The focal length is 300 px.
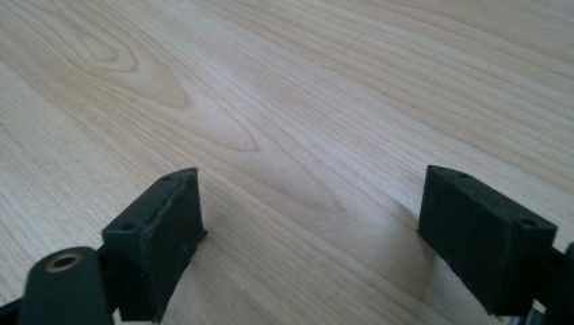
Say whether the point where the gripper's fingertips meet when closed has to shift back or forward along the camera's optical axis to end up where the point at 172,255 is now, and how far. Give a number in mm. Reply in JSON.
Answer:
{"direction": "back", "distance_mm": 41}

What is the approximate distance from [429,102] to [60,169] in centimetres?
16.2

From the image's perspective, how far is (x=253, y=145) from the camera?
12.5 cm

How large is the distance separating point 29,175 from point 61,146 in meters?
0.016

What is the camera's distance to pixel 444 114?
13.3 centimetres

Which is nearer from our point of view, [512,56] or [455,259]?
[455,259]

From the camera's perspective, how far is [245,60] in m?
0.147

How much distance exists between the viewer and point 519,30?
15.7cm

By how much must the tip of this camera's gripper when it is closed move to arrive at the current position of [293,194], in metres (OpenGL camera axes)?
(-0.006, -0.006, -0.004)

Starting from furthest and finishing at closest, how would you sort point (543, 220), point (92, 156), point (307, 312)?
1. point (92, 156)
2. point (307, 312)
3. point (543, 220)

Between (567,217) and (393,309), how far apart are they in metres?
0.078

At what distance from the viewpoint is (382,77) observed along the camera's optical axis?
141 millimetres

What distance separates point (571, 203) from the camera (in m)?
0.114

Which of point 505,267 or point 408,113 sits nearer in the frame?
point 505,267

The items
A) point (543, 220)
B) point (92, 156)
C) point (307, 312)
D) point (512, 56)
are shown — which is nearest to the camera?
point (543, 220)

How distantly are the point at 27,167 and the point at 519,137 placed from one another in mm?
207

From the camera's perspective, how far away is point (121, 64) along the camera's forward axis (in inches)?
5.73

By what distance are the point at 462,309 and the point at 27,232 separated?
0.156 m

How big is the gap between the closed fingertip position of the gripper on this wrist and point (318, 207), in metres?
0.012

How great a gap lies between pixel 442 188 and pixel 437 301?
4.4cm

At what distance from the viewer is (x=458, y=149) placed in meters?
0.125

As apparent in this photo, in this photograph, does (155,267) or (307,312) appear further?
(307,312)

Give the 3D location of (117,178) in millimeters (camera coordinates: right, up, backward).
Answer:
(-68, -6, -118)

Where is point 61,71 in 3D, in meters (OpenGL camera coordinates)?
(-0.110, 0.045, -0.143)

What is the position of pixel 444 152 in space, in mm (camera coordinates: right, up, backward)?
(67, 4, -125)

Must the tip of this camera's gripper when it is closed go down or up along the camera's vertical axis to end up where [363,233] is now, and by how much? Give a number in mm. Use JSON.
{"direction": "down", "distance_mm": 20}

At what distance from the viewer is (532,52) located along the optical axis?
15.0cm
